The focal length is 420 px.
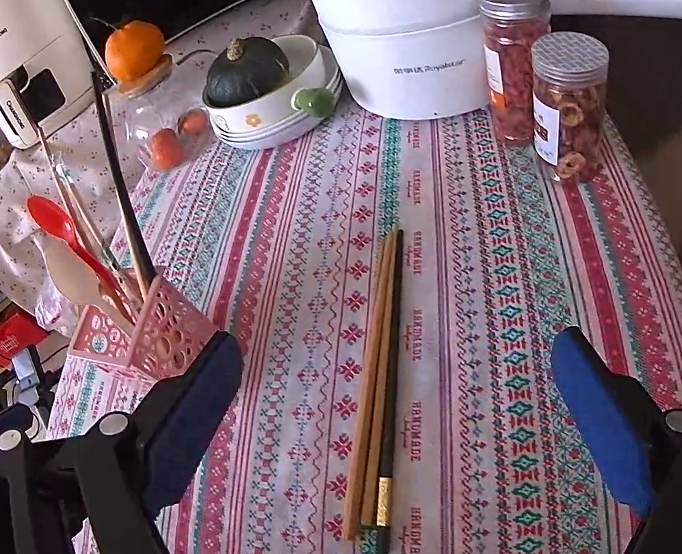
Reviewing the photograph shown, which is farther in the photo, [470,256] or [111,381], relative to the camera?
[111,381]

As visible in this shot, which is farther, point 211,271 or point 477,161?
point 211,271

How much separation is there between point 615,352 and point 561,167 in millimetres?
158

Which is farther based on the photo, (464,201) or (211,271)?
(211,271)

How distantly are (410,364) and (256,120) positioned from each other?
0.296m

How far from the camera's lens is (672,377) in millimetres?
201

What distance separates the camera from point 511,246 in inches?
11.98

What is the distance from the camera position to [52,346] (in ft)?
2.970

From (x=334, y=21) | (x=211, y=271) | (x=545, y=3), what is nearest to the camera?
(x=545, y=3)

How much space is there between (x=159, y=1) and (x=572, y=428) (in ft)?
2.220

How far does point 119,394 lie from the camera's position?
356mm

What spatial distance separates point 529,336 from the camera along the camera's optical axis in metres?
0.261

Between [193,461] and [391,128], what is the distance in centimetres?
39.8

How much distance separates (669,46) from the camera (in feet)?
1.437

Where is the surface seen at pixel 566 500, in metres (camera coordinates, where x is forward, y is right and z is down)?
(0.197, 0.125, 0.137)

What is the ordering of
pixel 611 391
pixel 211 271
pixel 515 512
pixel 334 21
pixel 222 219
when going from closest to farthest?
pixel 611 391 < pixel 515 512 < pixel 334 21 < pixel 211 271 < pixel 222 219

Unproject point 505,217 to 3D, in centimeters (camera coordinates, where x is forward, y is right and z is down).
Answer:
(31.9, 13.2, -4.6)

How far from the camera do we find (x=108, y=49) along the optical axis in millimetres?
408

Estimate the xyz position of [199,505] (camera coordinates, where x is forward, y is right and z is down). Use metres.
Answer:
(0.274, -0.111, 0.175)

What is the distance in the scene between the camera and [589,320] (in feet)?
0.819

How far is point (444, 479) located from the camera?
0.234 meters

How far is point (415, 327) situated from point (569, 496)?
0.159 metres

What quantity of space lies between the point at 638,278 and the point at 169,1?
2.140 feet
